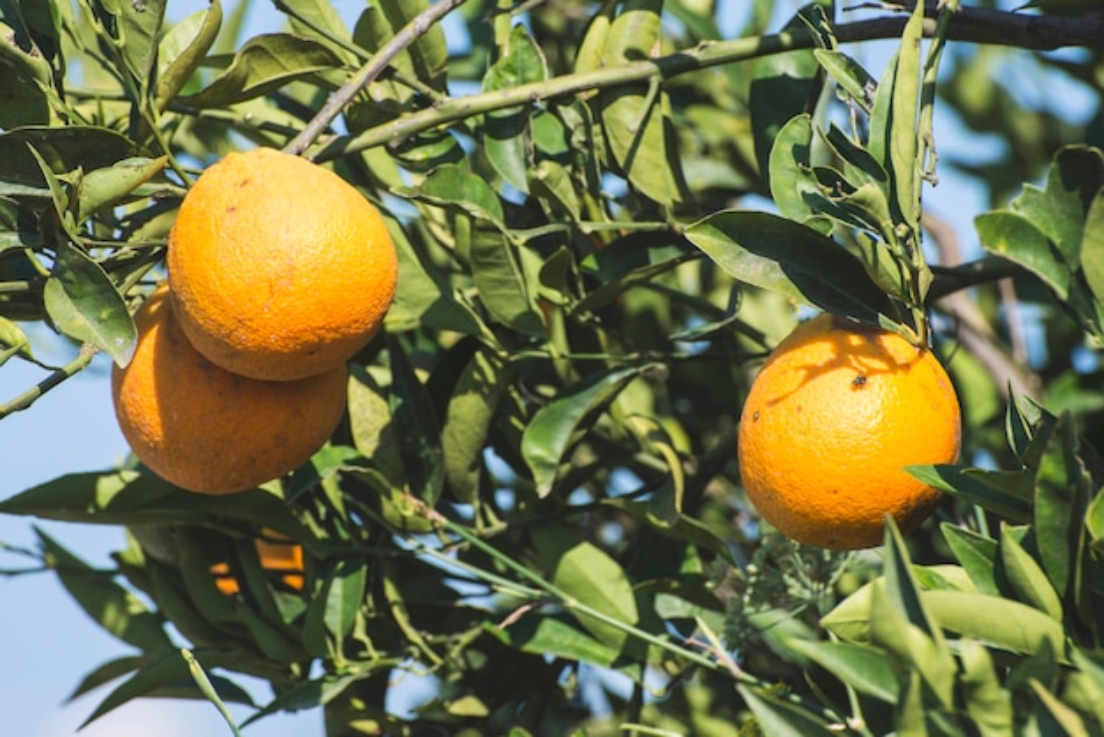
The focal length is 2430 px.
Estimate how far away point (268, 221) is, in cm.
82.7
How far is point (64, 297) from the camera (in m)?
0.830
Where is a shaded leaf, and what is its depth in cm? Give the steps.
Location: (790, 261)
Edges: (695, 223), (893, 311)
Apparent size = √((893 − 695)² + (311 − 223)²) = 217 px
Actual size ≈ 7.3 cm
Distance = focal length × actual size ÷ apparent size = 2430 × 7.3 ÷ 217 = 81.7 cm
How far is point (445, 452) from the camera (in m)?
1.012
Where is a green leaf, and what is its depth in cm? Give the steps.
Location: (956, 619)
Edges: (824, 616), (1062, 630)
Apparent size = √((1062 − 824)² + (630 − 616)²) = 238 px
Actual size ≈ 7.2 cm
Distance = focal length × actual size ÷ apparent size = 2430 × 7.2 ÷ 238 = 73.5 cm
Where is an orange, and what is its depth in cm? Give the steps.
Location: (845, 432)
Edges: (794, 538), (895, 334)
Apparent size = √((895 − 794)² + (538 − 334)²) = 228 px
Actual size ≈ 7.7 cm
Distance = focal length × actual size ÷ apparent size = 2430 × 7.7 ÷ 228 = 82.1 cm
